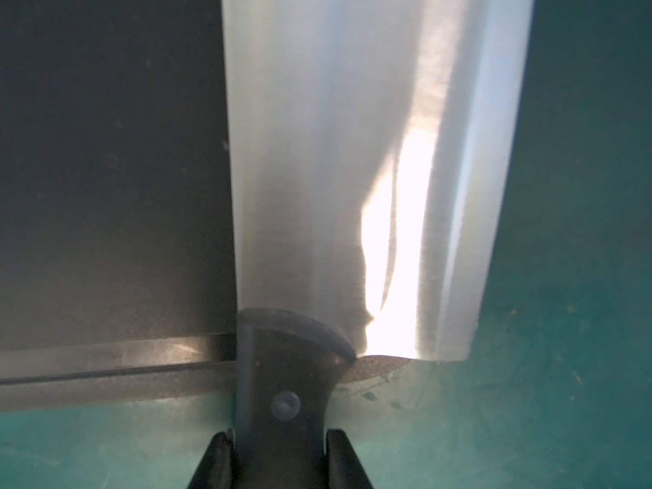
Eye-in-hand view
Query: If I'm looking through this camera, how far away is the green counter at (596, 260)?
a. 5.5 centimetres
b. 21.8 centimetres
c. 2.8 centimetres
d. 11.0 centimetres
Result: d.
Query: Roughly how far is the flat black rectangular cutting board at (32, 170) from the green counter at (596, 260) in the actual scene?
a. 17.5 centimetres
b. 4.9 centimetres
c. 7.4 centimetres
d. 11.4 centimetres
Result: a.
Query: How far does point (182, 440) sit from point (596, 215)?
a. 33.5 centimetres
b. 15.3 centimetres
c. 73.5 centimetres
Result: b.
